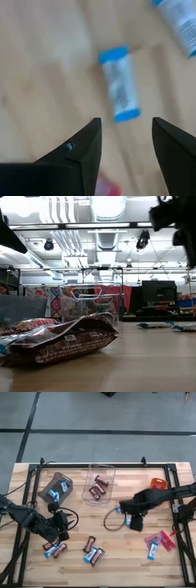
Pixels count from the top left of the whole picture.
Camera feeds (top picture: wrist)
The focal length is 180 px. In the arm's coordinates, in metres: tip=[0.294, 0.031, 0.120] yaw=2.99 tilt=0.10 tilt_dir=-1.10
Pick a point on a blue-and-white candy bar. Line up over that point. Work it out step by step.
Blue-and-white candy bar: at (119, 84)
Going straight down, the gripper lands at: (128, 86)
Offset right in the picture ≈ -0.011 m
Offset up in the picture ≈ 0.001 m
Picture right, in the arm's axes = (cos(yaw), sin(yaw)) = (cos(2.99), sin(2.99)) = (-0.989, 0.151)
Picture up, in the arm's axes = (-sin(yaw), cos(yaw)) = (-0.151, -0.989)
Move = offset right × picture right + offset up × picture up = -0.011 × (-0.989, 0.151) + 0.001 × (-0.151, -0.989) = (0.011, -0.003) m
Target = tip + move = (0.294, 0.031) + (0.011, -0.003) = (0.305, 0.028) m
Distance to move = √(0.011² + (-0.003)²) = 0.011 m
Lined up already (within 0.02 m)? 0.011 < 0.02, so yes
